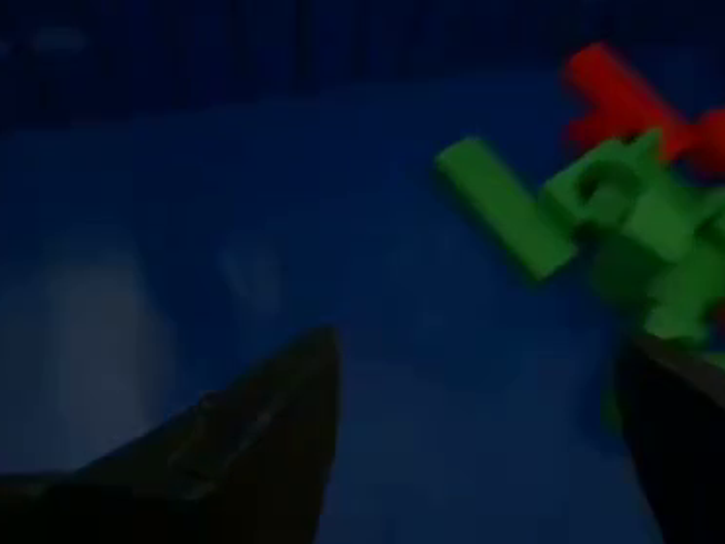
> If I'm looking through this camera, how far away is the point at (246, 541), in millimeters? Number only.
69
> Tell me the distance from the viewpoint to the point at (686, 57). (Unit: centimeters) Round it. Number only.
41
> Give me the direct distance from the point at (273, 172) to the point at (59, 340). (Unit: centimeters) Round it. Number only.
13
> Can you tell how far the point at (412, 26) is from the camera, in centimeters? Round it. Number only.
34
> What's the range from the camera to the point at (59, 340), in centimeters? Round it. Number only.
29
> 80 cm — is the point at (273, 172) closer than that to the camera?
Yes.
